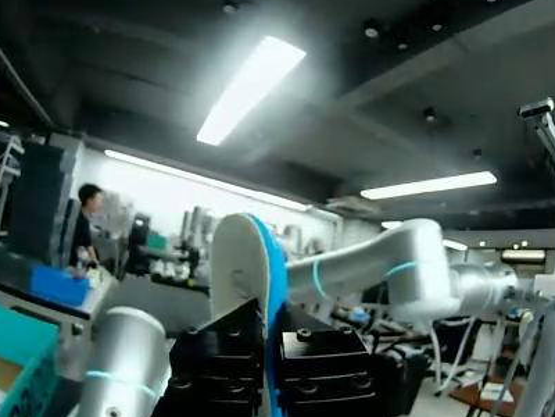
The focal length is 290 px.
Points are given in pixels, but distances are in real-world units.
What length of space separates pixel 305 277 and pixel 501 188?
525.3 centimetres

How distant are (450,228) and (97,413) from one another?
6.582m

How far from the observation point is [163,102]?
3.664 metres

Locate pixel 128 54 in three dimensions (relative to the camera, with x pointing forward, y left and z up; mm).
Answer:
(2722, 1708, 1756)

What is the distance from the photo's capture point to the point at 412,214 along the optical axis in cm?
529.8

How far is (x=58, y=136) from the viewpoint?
409.8 centimetres

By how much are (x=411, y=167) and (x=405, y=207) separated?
1368 millimetres

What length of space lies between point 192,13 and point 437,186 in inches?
142.47

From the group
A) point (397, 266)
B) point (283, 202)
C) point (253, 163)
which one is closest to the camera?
point (397, 266)

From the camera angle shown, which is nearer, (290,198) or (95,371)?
(95,371)

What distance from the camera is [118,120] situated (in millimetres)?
4334

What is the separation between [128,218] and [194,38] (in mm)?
3276

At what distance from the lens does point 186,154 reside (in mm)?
4659

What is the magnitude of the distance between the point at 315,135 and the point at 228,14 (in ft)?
6.900

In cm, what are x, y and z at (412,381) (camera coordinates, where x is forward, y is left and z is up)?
(181.6, -105.6, -134.5)

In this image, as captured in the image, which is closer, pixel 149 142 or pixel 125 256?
pixel 125 256

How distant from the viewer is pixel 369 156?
409.9 cm

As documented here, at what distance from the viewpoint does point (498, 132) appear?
2.716m

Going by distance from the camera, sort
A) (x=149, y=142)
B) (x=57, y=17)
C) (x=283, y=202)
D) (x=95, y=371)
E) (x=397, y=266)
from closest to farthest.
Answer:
(x=95, y=371)
(x=397, y=266)
(x=57, y=17)
(x=149, y=142)
(x=283, y=202)

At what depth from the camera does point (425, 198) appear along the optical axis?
4.891 metres

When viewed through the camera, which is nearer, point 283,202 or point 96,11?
point 96,11

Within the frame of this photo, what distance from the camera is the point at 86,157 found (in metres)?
4.442

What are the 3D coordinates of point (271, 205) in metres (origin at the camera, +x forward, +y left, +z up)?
(5.342, 0.112, 0.062)
